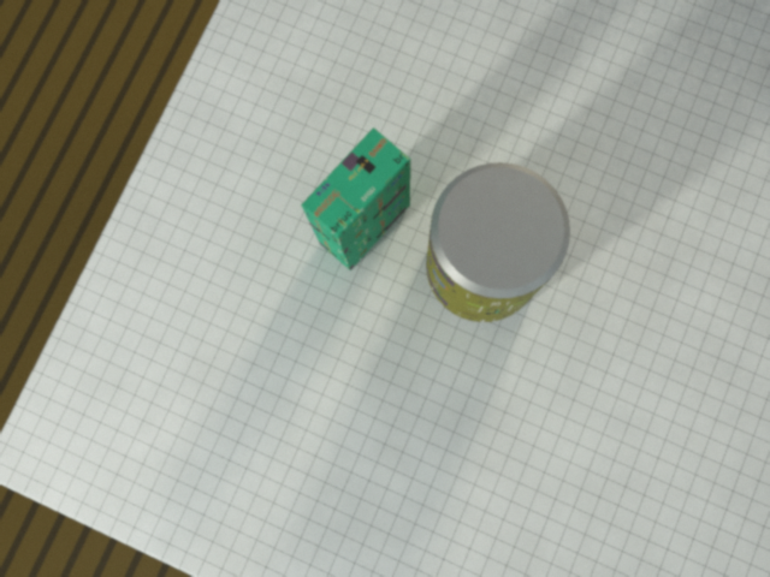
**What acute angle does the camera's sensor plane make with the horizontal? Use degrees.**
10 degrees

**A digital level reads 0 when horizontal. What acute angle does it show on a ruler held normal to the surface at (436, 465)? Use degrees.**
90 degrees

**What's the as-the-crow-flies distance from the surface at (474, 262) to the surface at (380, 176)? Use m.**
0.07 m

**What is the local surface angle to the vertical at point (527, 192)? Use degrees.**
90 degrees

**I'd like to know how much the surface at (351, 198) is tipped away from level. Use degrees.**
0 degrees

